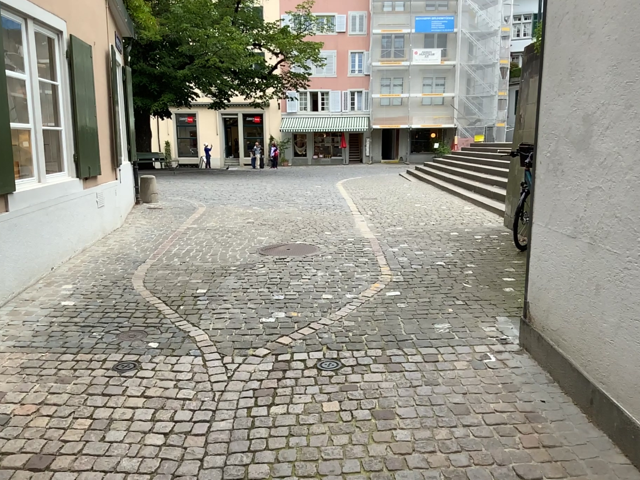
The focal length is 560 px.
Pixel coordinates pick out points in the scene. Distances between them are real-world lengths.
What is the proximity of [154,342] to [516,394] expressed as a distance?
219 cm

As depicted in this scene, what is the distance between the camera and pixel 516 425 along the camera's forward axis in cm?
255

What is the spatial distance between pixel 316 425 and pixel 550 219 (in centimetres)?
166

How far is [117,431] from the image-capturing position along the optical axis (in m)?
2.56

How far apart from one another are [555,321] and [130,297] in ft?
10.3

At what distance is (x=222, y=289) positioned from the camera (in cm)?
466

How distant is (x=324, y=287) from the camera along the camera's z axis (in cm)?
475

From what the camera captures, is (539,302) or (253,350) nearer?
(539,302)

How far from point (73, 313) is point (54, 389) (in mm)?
1232

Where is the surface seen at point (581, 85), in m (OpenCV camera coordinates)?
(1.27, -0.75, 2.71)

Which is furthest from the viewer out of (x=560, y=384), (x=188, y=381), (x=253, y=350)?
(x=253, y=350)

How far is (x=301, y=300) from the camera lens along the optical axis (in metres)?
4.42

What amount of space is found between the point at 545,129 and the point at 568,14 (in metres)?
0.58

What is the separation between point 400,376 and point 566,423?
85 centimetres

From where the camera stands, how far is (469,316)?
3.99 meters

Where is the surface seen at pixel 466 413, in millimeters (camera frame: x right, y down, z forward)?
(698, 825, 2669)

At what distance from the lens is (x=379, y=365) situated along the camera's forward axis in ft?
10.5

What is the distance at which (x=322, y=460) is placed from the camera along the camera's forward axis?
7.69 ft

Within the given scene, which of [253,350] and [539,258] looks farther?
[253,350]

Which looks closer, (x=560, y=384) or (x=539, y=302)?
(x=560, y=384)

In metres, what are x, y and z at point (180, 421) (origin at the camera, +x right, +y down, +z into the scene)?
(-0.67, 0.87, 2.67)

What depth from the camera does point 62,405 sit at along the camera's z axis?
2767 mm

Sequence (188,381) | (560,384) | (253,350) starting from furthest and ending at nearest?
1. (253,350)
2. (188,381)
3. (560,384)
